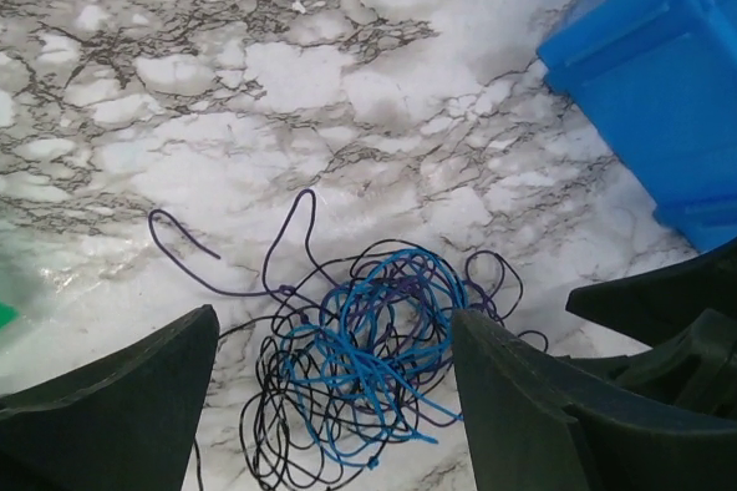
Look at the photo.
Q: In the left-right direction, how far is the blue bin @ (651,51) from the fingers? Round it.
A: 17 centimetres right
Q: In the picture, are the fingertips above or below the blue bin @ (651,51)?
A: below
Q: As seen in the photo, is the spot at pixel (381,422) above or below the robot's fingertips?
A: below
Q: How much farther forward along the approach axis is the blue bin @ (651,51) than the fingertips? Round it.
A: 18 centimetres
